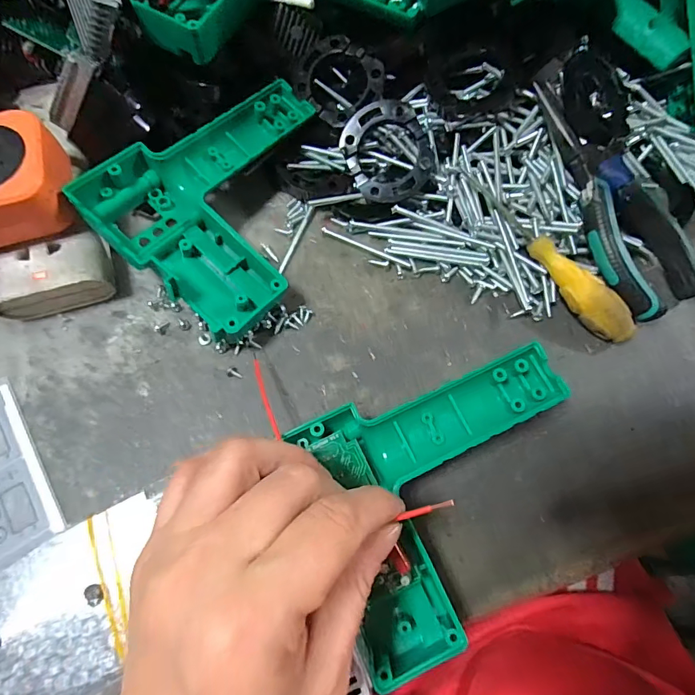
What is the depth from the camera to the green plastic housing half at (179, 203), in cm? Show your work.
Opposite edges: (138, 269), (307, 102)
Actual size across the line of sight ≈ 14.2 cm
Size in the image = √((307 - 138)² + (269 - 102)²) = 238 px
Focal length ≈ 430 px
Distance from the camera = focal length × actual size / size in the image = 430 × 14.2 / 238 = 25.7 cm
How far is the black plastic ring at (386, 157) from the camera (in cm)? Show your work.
Opposite edges: (367, 104), (406, 199)
Actual size across the line of sight ≈ 6.3 cm
Size in the image = √((406 - 367)² + (199 - 104)²) = 103 px
Distance from the camera = focal length × actual size / size in the image = 430 × 6.3 / 103 = 26.3 cm
